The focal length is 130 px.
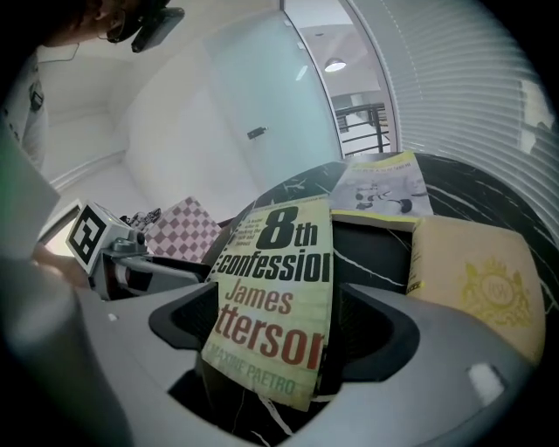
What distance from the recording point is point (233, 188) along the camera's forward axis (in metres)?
1.651

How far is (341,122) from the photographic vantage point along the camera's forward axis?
1.402 m

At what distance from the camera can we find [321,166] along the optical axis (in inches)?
18.90

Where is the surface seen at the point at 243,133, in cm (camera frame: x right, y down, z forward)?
(-38.2, -94.6, 124.8)

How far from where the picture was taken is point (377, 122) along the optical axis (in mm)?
1279

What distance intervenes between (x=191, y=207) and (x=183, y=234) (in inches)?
10.90

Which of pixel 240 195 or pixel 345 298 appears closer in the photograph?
pixel 345 298

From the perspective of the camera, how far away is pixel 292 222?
0.190 m

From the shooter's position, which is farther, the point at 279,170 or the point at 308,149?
the point at 279,170

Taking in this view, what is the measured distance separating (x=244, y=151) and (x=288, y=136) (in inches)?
20.49

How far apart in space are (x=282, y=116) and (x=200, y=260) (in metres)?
1.650

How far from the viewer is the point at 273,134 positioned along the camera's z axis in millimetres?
1254

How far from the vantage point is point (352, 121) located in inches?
54.59

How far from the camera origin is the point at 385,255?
0.137 metres

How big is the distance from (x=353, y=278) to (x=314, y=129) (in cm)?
151.8

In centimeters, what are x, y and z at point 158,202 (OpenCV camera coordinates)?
(-205.3, -29.9, 178.1)

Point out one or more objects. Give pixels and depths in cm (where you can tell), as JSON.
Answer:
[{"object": "yellow book", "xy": [476, 288]}, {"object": "pale illustrated book", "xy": [384, 189], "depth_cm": 20.7}, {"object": "cover", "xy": [275, 306], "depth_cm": 10.9}]

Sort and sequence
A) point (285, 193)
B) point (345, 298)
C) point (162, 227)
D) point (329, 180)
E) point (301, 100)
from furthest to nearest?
point (301, 100)
point (162, 227)
point (285, 193)
point (329, 180)
point (345, 298)
